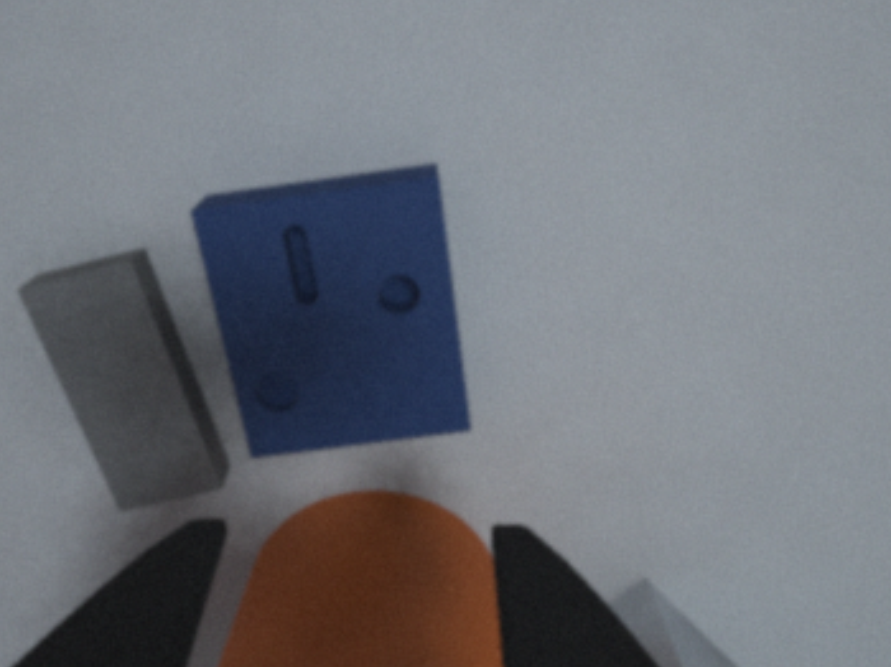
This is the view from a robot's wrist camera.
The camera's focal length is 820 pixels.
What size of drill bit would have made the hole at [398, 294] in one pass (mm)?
11

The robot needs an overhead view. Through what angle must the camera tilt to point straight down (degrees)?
23

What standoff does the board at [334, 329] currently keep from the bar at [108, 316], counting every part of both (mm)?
12

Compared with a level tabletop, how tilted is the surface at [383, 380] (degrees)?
0

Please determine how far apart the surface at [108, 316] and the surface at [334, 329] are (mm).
59

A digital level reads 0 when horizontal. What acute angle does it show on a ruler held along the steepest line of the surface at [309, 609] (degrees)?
88

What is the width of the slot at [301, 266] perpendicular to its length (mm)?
6

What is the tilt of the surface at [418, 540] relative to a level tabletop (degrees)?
87

